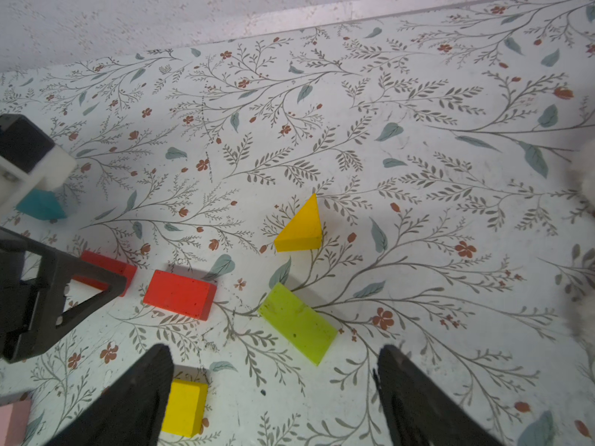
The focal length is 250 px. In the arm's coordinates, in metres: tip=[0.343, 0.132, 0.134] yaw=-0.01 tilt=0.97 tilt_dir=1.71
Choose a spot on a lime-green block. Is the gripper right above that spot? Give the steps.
Lime-green block: at (297, 322)
Going straight down, the gripper lands at: (306, 362)
Error right in the image ≈ -0.004 m
Error up in the image ≈ 0.026 m
Image right, in the arm's axes = (cos(yaw), sin(yaw)) = (cos(-0.01), sin(-0.01)) = (1.000, -0.010)
Image up, in the arm's axes = (-sin(yaw), cos(yaw)) = (0.010, 1.000)
Move = error right · image right + error up · image up = -0.004 · (1.000, -0.010) + 0.026 · (0.010, 1.000) = (-0.004, 0.026) m
Target = tip + move = (0.343, 0.132) + (-0.004, 0.026) = (0.339, 0.158) m
Distance to move = √((-0.004)² + 0.026²) = 0.026 m
Lined up (within 0.02 m)? 0.026 ≥ 0.02, so no
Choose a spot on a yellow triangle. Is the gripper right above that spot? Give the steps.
Yellow triangle: at (301, 228)
Going straight down, the gripper lands at: (306, 362)
Error right in the image ≈ 0.003 m
Error up in the image ≈ 0.096 m
Image right, in the arm's axes = (cos(yaw), sin(yaw)) = (cos(-0.01), sin(-0.01)) = (1.000, -0.010)
Image up, in the arm's axes = (-sin(yaw), cos(yaw)) = (0.010, 1.000)
Move = error right · image right + error up · image up = 0.003 · (1.000, -0.010) + 0.096 · (0.010, 1.000) = (0.004, 0.096) m
Target = tip + move = (0.343, 0.132) + (0.004, 0.096) = (0.347, 0.228) m
Distance to move = √(0.004² + 0.096²) = 0.096 m
Lined up (within 0.02 m)? 0.096 ≥ 0.02, so no
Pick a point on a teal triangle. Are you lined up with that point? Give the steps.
Teal triangle: at (39, 204)
Going straight down, the gripper lands at: (306, 362)
Error right in the image ≈ -0.294 m
Error up in the image ≈ 0.144 m
Image right, in the arm's axes = (cos(yaw), sin(yaw)) = (cos(-0.01), sin(-0.01)) = (1.000, -0.010)
Image up, in the arm's axes = (-sin(yaw), cos(yaw)) = (0.010, 1.000)
Move = error right · image right + error up · image up = -0.294 · (1.000, -0.010) + 0.144 · (0.010, 1.000) = (-0.293, 0.147) m
Target = tip + move = (0.343, 0.132) + (-0.293, 0.147) = (0.050, 0.279) m
Distance to move = √((-0.293)² + 0.147²) = 0.328 m
Lined up (within 0.02 m)? 0.328 ≥ 0.02, so no
